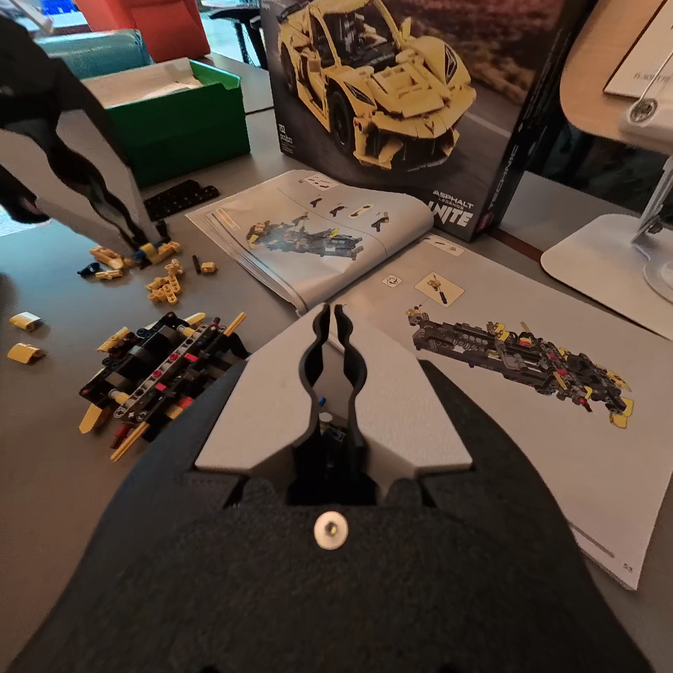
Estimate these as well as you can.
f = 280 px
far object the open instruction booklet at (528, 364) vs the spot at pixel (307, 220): the spot at pixel (307, 220)
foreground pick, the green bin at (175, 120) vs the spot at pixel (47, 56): the spot at pixel (47, 56)
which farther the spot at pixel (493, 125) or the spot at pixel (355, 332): the spot at pixel (493, 125)
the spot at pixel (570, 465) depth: 18 cm
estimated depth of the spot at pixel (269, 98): 71 cm
